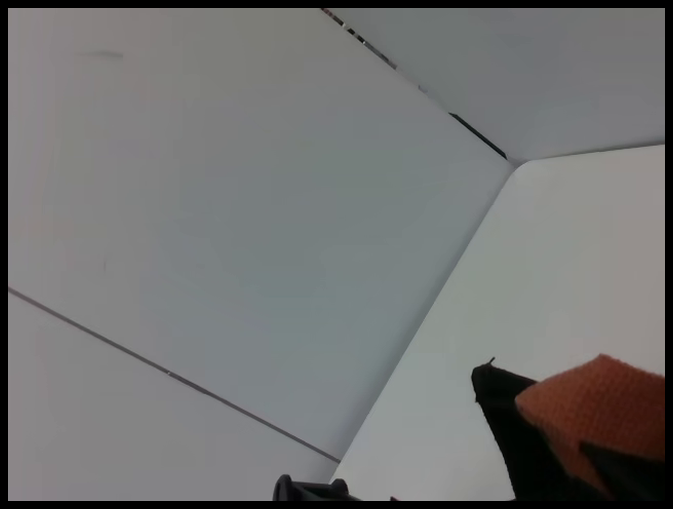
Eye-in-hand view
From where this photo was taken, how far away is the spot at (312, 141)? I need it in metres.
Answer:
approximately 0.667 m
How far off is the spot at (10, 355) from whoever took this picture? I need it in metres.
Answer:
approximately 0.590 m
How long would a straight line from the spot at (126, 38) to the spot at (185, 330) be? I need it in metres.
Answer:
approximately 0.289 m
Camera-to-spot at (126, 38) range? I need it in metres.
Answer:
approximately 0.598 m
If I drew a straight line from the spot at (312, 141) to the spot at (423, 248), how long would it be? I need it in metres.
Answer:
approximately 0.178 m
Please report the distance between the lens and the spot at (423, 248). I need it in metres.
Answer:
approximately 0.717 m
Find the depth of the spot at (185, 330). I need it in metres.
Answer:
approximately 0.642 m
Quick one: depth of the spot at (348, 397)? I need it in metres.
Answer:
approximately 0.707 m
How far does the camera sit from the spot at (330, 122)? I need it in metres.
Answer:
approximately 0.671 m
